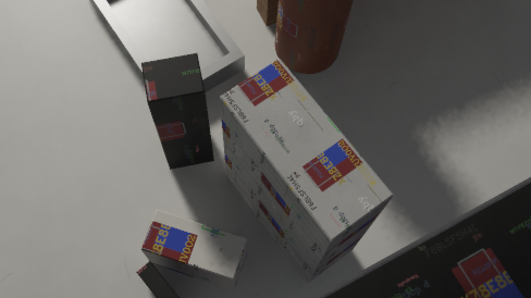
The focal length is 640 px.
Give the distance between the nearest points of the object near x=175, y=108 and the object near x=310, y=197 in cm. roughly 1.4 cm
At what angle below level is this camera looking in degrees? roughly 70°
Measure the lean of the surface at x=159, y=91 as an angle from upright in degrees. roughly 90°
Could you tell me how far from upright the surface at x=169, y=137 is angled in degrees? roughly 0°
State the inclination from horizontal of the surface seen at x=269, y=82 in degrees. roughly 0°
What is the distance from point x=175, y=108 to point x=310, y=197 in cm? roughly 10.5 cm
